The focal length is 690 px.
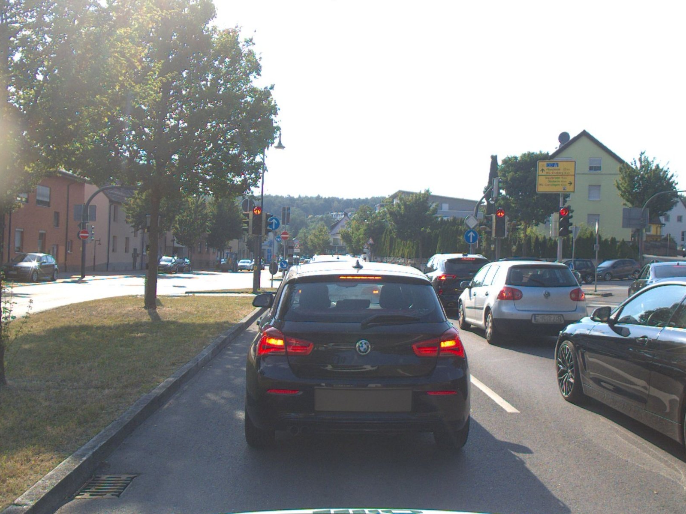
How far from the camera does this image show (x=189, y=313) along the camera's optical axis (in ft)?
55.5

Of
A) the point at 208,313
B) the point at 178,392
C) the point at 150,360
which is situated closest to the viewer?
the point at 178,392

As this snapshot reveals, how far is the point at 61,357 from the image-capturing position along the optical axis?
9.13 metres

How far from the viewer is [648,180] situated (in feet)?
189

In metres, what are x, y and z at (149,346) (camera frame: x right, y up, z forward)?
(-2.89, -1.28, 10.30)

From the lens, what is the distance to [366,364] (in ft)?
15.9

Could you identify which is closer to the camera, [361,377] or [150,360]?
[361,377]

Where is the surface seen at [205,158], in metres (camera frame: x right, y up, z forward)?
(-3.35, 2.29, 16.78)

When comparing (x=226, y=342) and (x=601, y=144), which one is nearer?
(x=226, y=342)

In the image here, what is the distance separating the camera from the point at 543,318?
1198 cm

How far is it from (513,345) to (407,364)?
7.85 metres

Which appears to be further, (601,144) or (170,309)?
(601,144)

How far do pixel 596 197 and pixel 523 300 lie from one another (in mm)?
61652

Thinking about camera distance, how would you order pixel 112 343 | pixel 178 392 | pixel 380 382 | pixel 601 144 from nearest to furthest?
1. pixel 380 382
2. pixel 178 392
3. pixel 112 343
4. pixel 601 144

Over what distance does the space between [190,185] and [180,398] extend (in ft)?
29.4

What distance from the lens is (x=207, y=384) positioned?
8135 millimetres

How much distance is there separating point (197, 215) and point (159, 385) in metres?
70.8

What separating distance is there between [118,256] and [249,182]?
1945 inches

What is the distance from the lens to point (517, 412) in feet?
22.9

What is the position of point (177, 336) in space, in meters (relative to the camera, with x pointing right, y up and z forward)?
(-2.82, -1.29, 11.74)

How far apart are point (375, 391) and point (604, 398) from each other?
3372 millimetres

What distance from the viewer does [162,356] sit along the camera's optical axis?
9382 mm

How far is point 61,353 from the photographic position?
950cm
